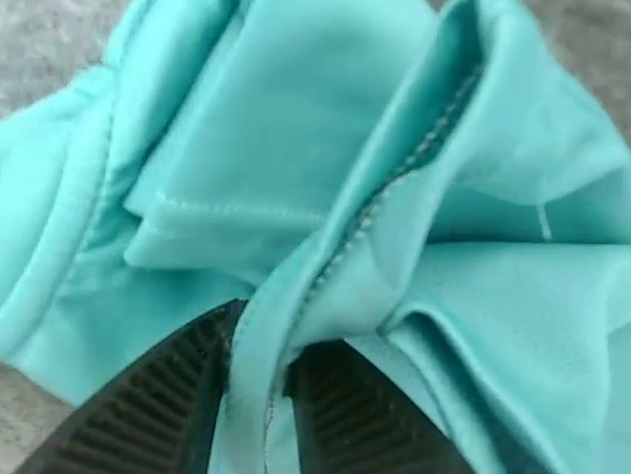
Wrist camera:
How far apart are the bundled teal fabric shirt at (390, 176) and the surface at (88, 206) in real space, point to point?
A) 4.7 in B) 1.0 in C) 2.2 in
C

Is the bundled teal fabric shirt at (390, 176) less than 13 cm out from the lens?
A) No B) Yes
B

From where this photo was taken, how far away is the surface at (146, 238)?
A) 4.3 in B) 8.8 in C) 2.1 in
A

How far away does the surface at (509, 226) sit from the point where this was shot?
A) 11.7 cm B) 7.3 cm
A

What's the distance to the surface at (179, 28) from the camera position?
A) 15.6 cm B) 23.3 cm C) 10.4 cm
C

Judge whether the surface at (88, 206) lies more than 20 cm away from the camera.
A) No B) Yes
A

